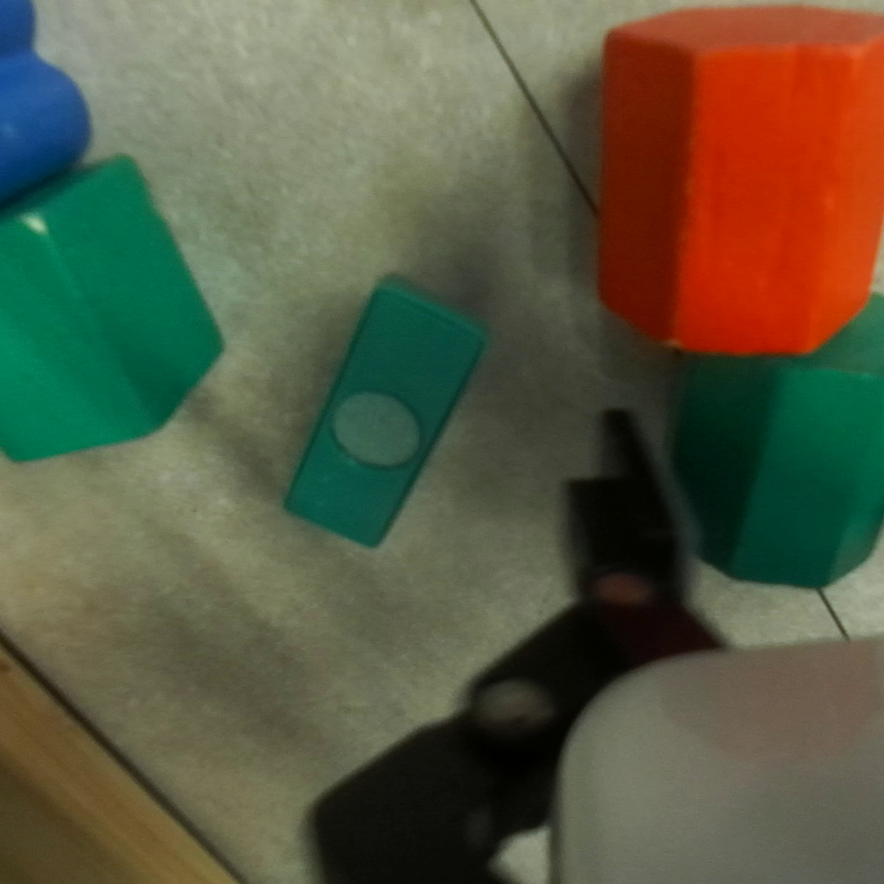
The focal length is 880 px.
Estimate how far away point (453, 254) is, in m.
0.16
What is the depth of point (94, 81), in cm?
15.0
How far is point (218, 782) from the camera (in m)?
0.26
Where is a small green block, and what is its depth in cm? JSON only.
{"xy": [418, 345], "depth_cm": 14.2}
